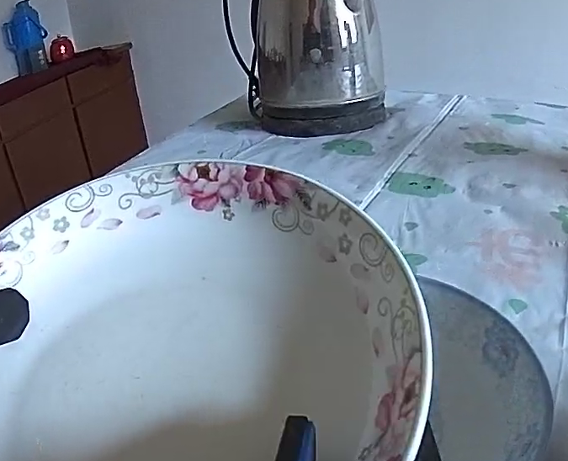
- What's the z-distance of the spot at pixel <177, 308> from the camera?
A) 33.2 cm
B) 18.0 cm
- B
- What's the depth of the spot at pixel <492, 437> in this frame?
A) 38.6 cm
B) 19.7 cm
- B
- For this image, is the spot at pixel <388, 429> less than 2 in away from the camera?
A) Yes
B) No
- B
